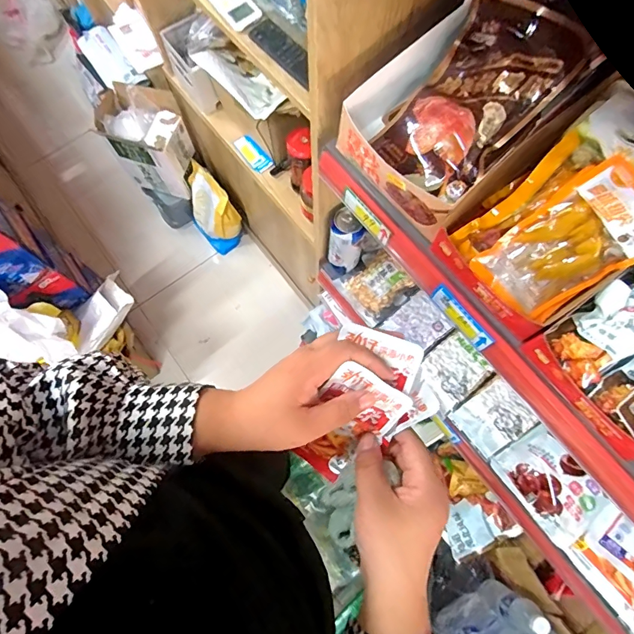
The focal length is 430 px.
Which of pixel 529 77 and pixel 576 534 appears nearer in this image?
pixel 529 77

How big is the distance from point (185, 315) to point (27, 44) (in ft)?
5.160

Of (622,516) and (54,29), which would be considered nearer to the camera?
(622,516)

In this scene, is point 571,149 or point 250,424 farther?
point 571,149

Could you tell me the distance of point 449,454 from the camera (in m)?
1.048

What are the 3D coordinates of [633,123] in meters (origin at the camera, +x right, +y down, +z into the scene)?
(0.301, -0.184, 0.430)

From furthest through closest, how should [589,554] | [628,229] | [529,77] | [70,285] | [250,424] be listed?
[70,285] → [589,554] → [529,77] → [628,229] → [250,424]

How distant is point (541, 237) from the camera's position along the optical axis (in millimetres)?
441

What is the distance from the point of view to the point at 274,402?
1.084 feet

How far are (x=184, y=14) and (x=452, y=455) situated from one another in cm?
114.4

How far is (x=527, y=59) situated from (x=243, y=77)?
1.812 ft

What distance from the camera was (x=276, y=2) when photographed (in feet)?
1.973

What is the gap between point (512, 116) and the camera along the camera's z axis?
492mm

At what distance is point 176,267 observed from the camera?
1.549 m

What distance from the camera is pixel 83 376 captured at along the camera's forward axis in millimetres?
322

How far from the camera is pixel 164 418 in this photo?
0.332 meters

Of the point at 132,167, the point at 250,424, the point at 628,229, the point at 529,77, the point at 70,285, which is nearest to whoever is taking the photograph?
the point at 250,424

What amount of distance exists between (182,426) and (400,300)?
632 millimetres

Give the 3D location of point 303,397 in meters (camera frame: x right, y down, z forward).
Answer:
(-0.011, 0.063, 0.330)

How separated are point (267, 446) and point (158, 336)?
1.249m

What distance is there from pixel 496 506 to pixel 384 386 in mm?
789

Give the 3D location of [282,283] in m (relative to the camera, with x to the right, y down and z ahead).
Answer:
(-0.120, -0.113, 1.478)

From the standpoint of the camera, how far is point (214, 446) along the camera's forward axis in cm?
33.6
